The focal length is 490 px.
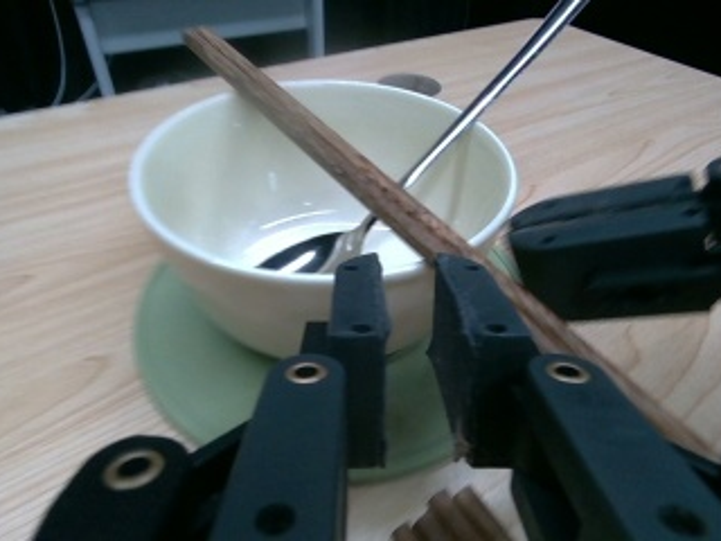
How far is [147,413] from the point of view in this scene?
16.5cm

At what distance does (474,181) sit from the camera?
0.590 feet

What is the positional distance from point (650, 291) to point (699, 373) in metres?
0.115

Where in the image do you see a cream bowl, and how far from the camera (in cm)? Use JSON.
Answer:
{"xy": [219, 170], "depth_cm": 19.2}

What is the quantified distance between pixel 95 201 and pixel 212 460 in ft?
0.776

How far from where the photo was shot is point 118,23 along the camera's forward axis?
4.819ft

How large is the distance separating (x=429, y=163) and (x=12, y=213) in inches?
8.35

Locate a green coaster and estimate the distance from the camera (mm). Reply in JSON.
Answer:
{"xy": [185, 373], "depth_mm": 174}

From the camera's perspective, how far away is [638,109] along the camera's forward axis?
36.4 cm

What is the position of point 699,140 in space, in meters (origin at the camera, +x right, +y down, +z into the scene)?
(0.230, -0.088, 0.331)

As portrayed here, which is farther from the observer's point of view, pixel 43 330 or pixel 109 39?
pixel 109 39

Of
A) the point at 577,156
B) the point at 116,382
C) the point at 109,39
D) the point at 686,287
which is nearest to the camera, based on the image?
the point at 686,287

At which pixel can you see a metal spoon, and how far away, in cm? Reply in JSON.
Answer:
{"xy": [490, 91], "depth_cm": 18.0}

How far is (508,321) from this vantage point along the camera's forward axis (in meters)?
0.072

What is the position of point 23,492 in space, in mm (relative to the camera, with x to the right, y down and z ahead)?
(-101, 66, 144)

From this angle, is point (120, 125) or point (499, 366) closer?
point (499, 366)

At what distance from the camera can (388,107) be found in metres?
0.203

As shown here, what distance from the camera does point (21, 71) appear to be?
63.18 inches

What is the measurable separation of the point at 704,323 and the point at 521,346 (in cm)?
18.3

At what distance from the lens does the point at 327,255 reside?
0.593 ft
